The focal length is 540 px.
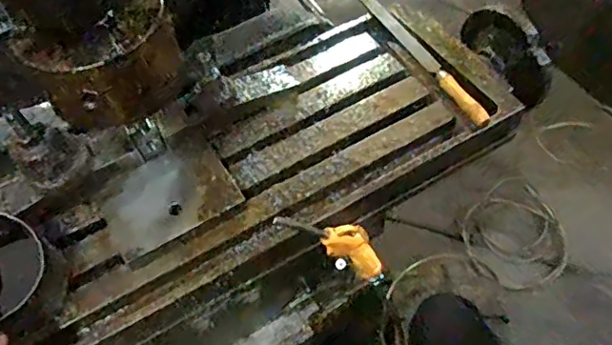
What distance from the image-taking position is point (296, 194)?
56.9 cm

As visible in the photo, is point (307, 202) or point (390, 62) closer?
point (307, 202)

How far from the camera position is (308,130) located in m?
0.62

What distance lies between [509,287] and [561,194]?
33.8cm

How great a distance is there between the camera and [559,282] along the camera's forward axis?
1.44 meters

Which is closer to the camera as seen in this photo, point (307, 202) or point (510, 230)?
point (307, 202)

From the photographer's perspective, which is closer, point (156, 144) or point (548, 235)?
point (156, 144)

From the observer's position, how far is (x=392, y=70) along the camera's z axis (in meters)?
0.66

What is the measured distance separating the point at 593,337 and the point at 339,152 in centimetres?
109.4

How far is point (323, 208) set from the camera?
1.878 ft

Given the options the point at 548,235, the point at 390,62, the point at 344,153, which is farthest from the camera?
the point at 548,235

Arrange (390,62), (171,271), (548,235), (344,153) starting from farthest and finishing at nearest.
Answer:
1. (548,235)
2. (390,62)
3. (344,153)
4. (171,271)

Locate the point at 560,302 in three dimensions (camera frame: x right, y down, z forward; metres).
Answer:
(0.654, 0.335, 1.397)

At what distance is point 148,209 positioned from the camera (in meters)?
0.55

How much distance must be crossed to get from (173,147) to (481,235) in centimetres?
113.3

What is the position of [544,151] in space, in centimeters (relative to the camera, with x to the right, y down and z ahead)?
(70.4, -6.3, 160.1)

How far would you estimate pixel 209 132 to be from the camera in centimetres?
60.4

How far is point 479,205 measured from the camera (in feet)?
5.07

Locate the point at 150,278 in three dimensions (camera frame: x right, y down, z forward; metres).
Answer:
(-0.153, 0.104, 0.532)

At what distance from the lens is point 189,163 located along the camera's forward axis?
1.902 feet

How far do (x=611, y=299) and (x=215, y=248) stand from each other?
1.25 metres

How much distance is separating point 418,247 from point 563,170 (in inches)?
19.73

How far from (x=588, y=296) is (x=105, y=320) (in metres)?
1.31
